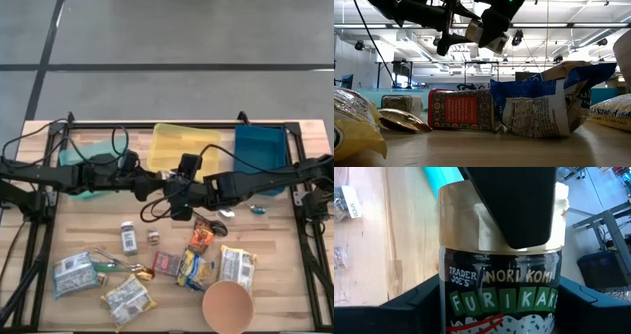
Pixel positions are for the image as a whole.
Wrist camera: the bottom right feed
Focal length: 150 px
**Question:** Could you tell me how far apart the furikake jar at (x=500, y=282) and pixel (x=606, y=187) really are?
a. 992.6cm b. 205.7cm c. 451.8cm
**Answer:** c

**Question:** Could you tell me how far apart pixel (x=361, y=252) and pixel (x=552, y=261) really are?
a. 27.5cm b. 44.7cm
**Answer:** a

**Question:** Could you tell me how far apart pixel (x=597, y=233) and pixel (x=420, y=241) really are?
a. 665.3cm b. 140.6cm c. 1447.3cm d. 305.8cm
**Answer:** d

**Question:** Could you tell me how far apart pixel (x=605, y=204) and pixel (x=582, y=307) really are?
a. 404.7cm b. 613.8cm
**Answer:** a

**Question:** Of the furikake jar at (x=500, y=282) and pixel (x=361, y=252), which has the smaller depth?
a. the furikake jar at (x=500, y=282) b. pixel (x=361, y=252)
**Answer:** a

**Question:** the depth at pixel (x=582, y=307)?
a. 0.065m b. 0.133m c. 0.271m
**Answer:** a

